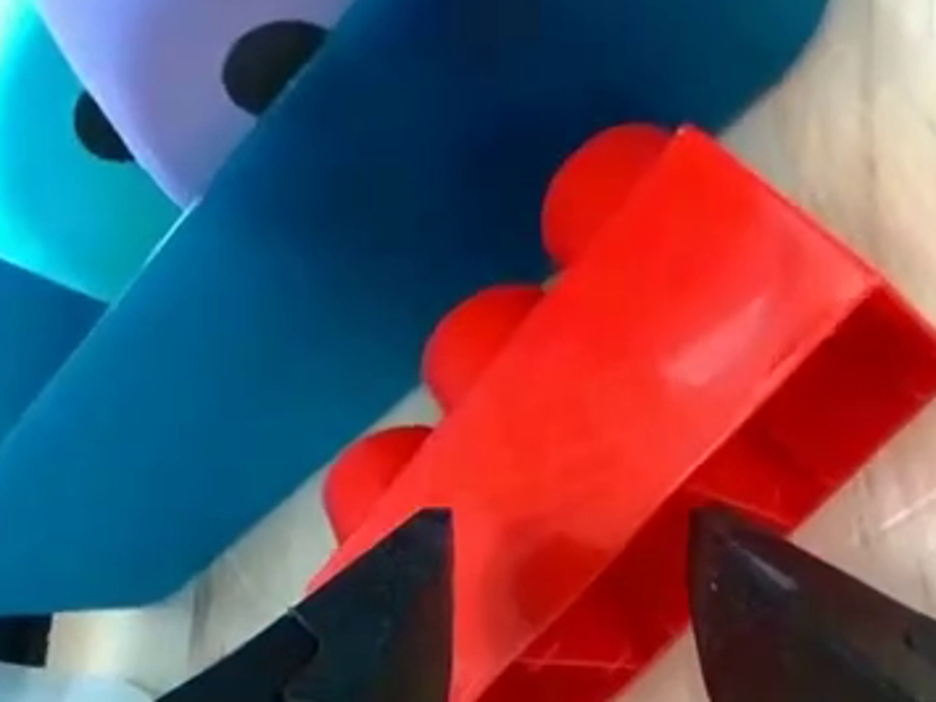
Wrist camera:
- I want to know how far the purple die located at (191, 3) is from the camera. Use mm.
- About 106mm.
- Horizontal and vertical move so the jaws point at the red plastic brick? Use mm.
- Slide 14mm right and 26mm up.
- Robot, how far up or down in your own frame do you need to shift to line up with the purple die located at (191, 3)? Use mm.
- Move 65mm up.
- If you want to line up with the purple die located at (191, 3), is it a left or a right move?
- The answer is left.
